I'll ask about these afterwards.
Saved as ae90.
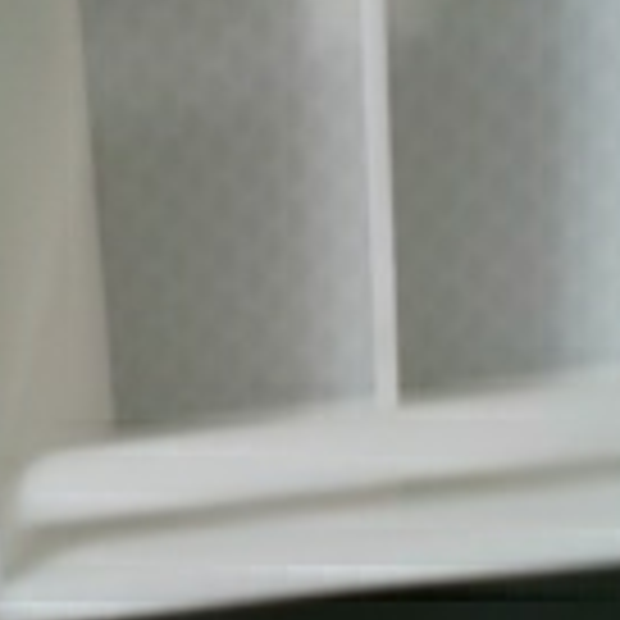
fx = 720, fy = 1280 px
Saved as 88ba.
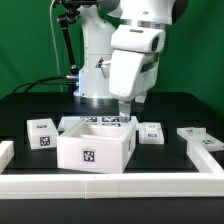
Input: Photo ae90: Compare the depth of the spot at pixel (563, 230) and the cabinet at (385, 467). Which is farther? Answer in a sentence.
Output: I'd go with the spot at pixel (563, 230).
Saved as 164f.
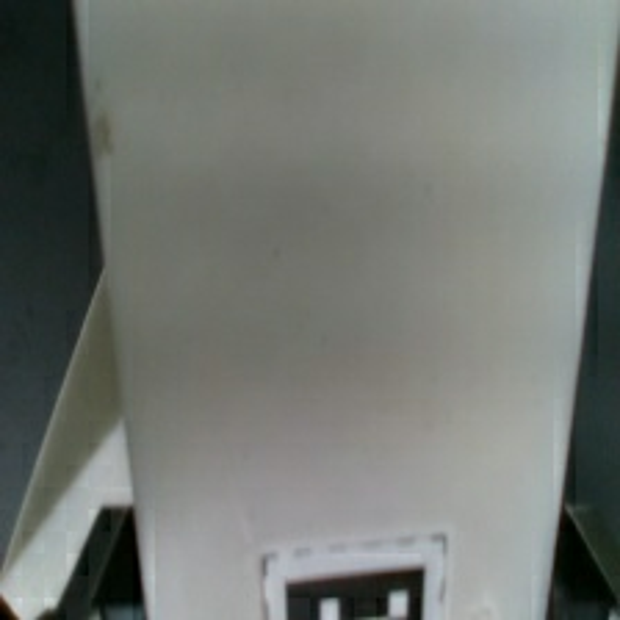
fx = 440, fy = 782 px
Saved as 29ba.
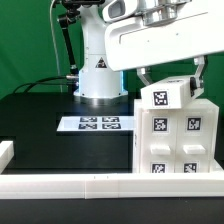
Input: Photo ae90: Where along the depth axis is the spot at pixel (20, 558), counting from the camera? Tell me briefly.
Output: Approximately 11.7 cm.
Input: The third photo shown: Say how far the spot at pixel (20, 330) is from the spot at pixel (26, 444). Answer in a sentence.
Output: My estimate is 3.5 cm.
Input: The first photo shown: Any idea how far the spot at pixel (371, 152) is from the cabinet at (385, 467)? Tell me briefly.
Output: Around 5.7 cm, point to point.
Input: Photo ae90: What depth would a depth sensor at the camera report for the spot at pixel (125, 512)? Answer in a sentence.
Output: It's 11.9 cm away.
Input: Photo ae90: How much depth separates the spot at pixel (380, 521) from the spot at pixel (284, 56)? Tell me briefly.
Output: Around 4.6 cm, I think.
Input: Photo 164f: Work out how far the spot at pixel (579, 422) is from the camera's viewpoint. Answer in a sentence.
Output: The depth is 29.6 cm.
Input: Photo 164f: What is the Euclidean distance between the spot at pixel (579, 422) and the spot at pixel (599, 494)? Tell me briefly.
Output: 4.4 cm
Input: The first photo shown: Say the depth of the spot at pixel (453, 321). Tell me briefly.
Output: Close to 16.4 cm.
